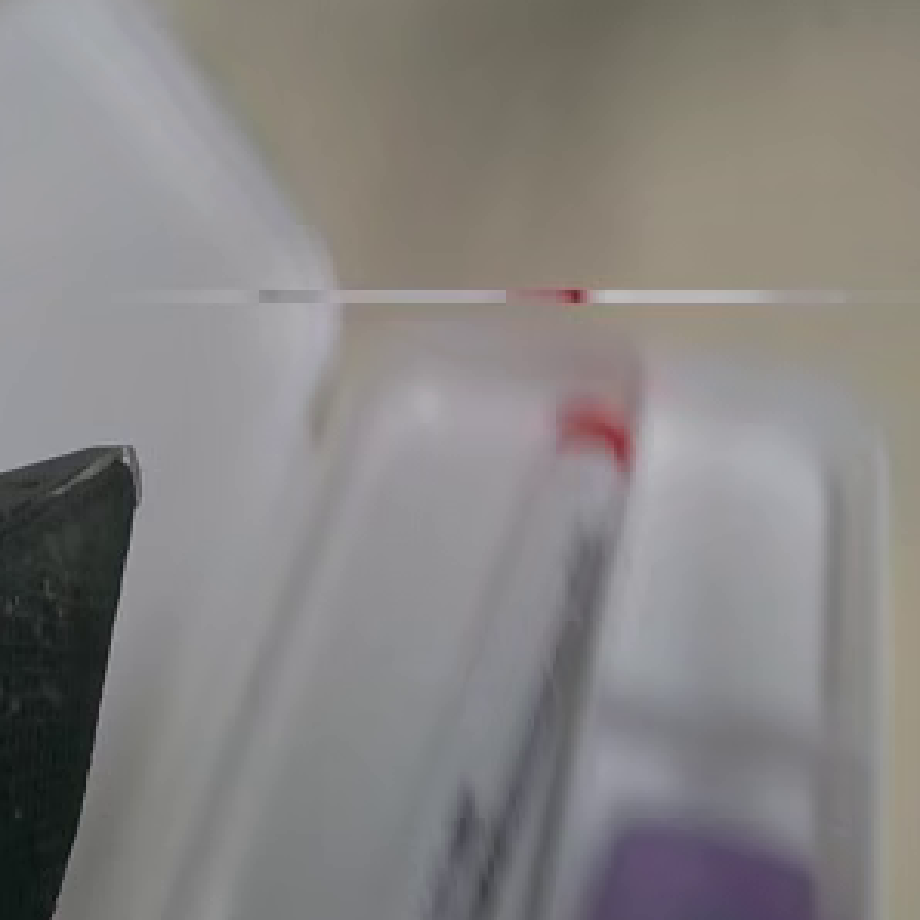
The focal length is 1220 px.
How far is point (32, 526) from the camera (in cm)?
8.1
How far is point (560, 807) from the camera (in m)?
0.173
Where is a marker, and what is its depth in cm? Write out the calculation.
Position in the image: (501, 736)
Opposite edges: (433, 750), (541, 789)
Apparent span = sqrt((541 - 433)^2 + (789 - 750)^2) = 115 px
Actual span ≈ 1.6 cm
Distance = focal length * actual span / apparent span = 1220 * 1.6 / 115 = 17.0 cm
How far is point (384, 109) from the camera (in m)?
0.270
